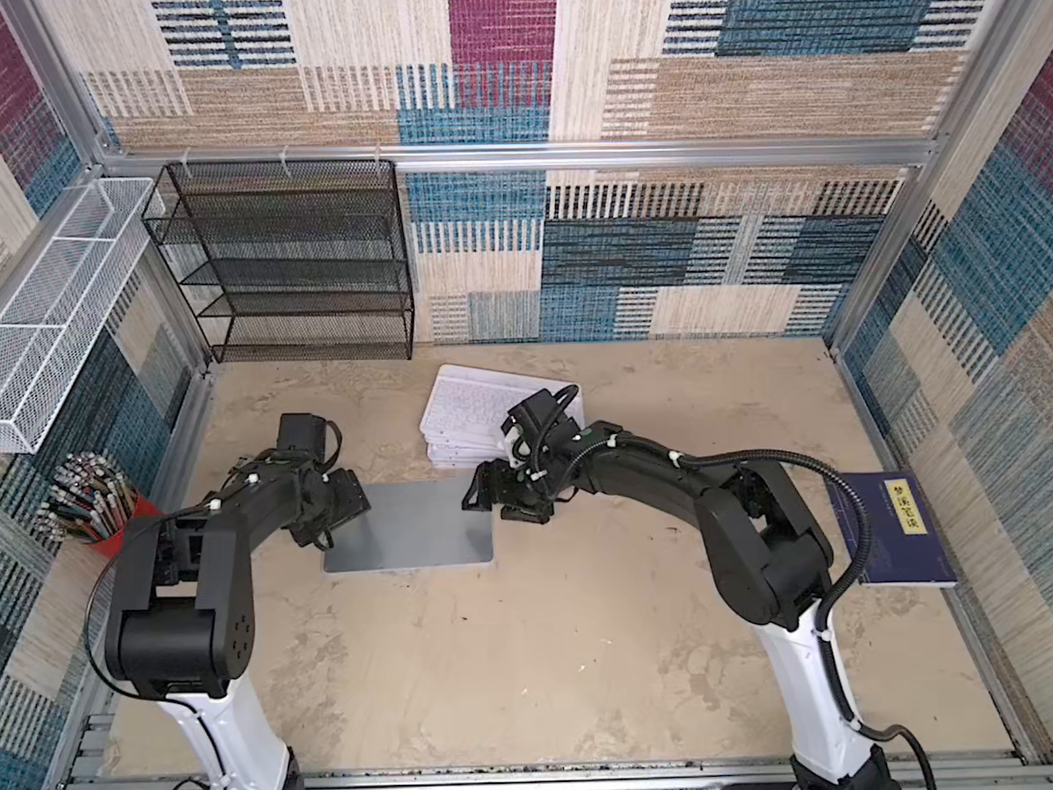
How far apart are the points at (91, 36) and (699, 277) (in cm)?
95.5
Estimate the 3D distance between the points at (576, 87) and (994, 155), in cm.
55.7
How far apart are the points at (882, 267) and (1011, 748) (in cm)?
71.9
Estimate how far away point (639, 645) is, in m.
0.885
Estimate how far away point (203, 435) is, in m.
1.137
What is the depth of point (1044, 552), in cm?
81.5
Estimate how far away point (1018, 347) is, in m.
0.844
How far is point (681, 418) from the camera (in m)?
1.140
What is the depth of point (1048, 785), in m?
0.794
